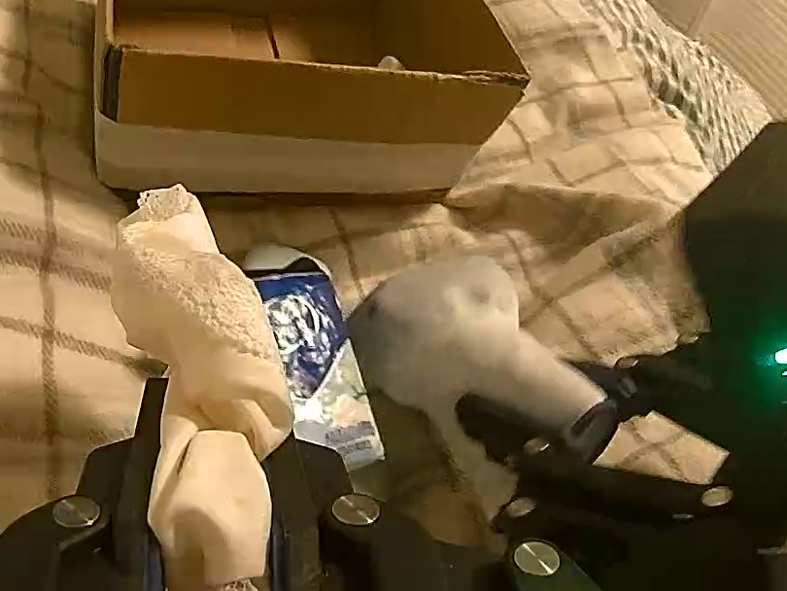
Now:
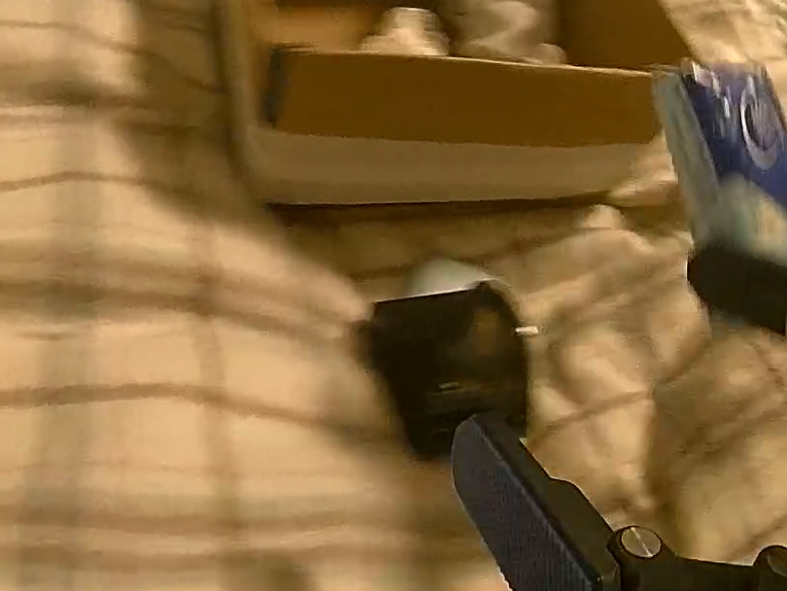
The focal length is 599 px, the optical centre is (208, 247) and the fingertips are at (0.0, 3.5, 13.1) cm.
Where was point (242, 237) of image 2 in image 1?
[86, 211]
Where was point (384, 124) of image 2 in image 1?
[211, 118]
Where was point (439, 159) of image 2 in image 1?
[266, 152]
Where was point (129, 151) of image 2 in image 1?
out of view
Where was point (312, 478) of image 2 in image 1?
[125, 404]
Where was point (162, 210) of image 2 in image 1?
[17, 183]
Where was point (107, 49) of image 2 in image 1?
out of view
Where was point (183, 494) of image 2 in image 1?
[13, 407]
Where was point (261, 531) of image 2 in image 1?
[76, 441]
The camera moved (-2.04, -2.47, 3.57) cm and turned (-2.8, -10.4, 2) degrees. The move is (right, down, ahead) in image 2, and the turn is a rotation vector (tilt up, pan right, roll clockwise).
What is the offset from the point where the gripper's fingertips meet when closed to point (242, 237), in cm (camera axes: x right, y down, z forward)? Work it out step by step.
Match in image 1: (86, 211)
Lens distortion: small
Without the rotation = (86, 211) rotated by (2.8, 10.4, -2) degrees = (194, 185)
Parallax in y = 185 - 237 = -52 px
Pixels from centre = 185 - 247 = -62 px
Depth = (focal length * move down - pixels from centre * move ahead) / parallax = (599 * (-2.47) - (-62) * 3.57) / (-52) = (-1479.53 - (-221.34)) / (-52) = -1258.19 / (-52) = 24.2 cm
Right of the camera = (x - centre x) * depth / focal length = (242 - 208) * 24.2 / 599 = 1.4 cm
Down from the camera = (y - centre y) * depth / focal length = (237 - 247) * 24.2 / 599 = -0.4 cm
Offset = (right, down, depth) - fingertips = (1.4, -0.4, 24.2) - (0.0, 3.5, 13.1) = (1.4, -3.9, 11.1) cm
Between the fingers? no
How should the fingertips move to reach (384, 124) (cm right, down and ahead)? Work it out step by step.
Match in image 1: (211, 118)
Lens distortion: too large to triangulate
Depth by eye: about 22.3 cm
Right of the camera: about 6.8 cm
Down from the camera: about -4.8 cm
Offset = (right, down, depth) - fingertips = (6.8, -4.8, 22.3) - (0.0, 3.5, 13.1) = (6.8, -8.3, 9.2) cm
Between the fingers? no
